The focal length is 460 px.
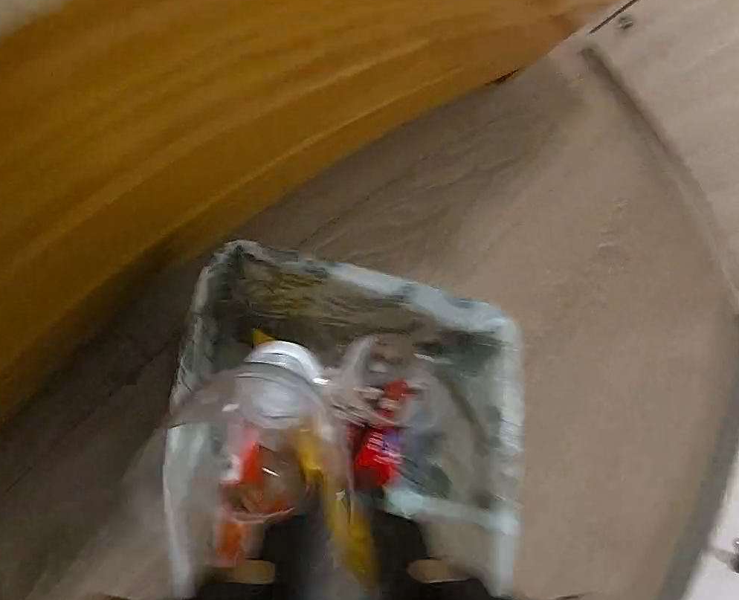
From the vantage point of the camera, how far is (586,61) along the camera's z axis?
1048 mm

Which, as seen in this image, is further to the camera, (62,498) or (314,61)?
(62,498)

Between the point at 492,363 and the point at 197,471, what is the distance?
0.745 feet

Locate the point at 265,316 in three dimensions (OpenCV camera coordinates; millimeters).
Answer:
(-90, 13, 392)

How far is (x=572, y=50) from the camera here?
1.03m

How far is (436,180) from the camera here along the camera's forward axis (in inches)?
25.55

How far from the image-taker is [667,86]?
2.939ft

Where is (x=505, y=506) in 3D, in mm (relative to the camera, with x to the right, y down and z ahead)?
(102, 148, 302)

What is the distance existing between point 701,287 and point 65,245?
52.45 inches

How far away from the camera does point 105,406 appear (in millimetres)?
382

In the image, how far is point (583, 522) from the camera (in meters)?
0.61

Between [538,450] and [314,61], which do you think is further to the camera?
[538,450]

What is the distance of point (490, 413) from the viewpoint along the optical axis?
33.5cm

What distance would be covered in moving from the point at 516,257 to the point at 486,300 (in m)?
0.10

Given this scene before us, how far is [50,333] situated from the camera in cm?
23.1

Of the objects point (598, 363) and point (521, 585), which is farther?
point (598, 363)

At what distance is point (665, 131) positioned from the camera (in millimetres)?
979

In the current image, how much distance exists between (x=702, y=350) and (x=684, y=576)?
1.804 ft

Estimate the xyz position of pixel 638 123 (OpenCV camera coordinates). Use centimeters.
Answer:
(72.7, -50.6, 102.9)

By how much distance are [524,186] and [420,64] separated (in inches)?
18.59

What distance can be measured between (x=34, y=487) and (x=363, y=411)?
33.5cm

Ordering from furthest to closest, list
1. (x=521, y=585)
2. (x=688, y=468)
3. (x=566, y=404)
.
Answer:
(x=688, y=468), (x=566, y=404), (x=521, y=585)

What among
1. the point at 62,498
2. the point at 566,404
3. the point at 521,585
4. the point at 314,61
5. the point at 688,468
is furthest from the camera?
the point at 688,468
